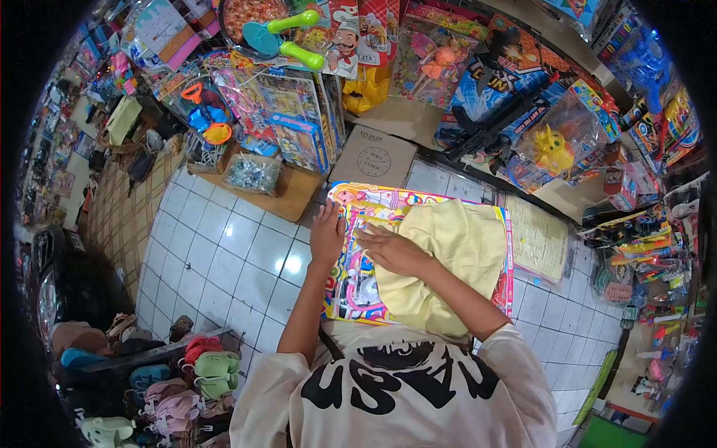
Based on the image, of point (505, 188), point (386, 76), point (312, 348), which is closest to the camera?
point (312, 348)

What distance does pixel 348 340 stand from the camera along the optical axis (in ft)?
1.32

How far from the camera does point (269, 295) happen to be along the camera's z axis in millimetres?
976

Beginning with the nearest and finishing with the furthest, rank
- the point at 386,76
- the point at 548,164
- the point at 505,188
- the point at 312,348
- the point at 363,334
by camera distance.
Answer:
the point at 312,348, the point at 363,334, the point at 548,164, the point at 386,76, the point at 505,188

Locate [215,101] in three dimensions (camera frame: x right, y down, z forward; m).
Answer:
(-0.566, -0.493, 0.631)

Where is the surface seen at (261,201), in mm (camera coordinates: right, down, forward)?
(-445, -128, 919)

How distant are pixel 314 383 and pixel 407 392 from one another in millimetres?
111

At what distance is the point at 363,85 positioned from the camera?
0.67 metres

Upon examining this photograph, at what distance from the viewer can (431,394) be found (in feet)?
0.65

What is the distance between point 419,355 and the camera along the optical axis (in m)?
0.28

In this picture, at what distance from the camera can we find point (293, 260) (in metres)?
1.01

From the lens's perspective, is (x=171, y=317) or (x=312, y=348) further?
(x=171, y=317)

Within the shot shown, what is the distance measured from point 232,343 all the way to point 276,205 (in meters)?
0.72

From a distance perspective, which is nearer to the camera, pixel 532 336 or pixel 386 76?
pixel 386 76

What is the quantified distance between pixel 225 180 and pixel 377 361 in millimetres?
929

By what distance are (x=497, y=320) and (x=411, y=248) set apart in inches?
8.23

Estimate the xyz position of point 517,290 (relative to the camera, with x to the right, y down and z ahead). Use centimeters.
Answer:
(79.6, 30.6, 97.3)

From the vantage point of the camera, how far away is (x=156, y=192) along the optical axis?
1101mm

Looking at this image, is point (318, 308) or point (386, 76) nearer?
point (318, 308)

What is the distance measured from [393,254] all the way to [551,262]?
3.607ft

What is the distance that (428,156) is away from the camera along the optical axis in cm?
108.6

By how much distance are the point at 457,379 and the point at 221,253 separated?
116.5cm

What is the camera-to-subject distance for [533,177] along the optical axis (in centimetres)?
70.2
